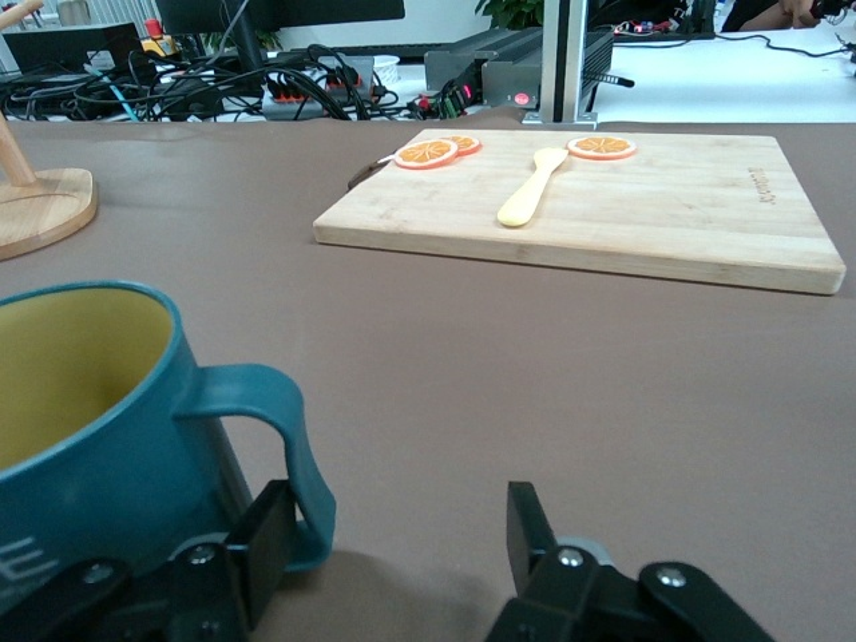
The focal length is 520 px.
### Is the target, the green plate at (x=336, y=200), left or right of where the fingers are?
Can't see any green plate

